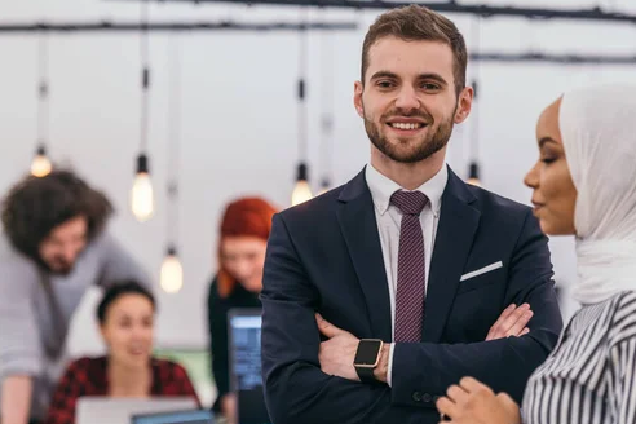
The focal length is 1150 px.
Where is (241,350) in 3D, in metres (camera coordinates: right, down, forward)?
(-0.31, 0.55, 4.60)

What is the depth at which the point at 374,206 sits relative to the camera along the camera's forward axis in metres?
2.32

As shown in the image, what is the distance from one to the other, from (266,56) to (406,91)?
7749mm

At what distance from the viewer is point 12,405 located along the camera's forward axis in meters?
5.55

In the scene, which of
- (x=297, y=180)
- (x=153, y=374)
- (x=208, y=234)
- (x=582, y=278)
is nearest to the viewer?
(x=582, y=278)

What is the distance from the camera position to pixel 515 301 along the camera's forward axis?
7.45 ft

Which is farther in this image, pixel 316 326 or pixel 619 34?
pixel 619 34

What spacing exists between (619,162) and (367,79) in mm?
701

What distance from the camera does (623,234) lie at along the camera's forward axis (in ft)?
5.60

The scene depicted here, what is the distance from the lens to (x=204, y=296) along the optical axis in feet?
31.8

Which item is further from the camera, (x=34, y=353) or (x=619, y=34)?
(x=619, y=34)

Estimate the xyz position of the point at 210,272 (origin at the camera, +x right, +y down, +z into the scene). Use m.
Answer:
(-0.92, 0.51, 9.81)

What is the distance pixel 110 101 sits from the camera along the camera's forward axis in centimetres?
963

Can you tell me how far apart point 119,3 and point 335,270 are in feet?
25.5

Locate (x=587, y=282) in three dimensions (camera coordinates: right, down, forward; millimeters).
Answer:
(410, 107, 1746)

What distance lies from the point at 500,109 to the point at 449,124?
7.76 meters

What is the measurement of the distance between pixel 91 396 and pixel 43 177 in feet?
4.00

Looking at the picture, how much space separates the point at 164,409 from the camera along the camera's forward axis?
4837 millimetres

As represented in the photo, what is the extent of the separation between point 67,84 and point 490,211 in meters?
7.73

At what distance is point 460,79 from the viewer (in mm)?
2302

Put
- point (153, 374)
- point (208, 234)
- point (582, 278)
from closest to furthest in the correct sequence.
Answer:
point (582, 278), point (153, 374), point (208, 234)

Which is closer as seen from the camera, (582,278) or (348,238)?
(582,278)

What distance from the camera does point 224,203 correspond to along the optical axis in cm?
978
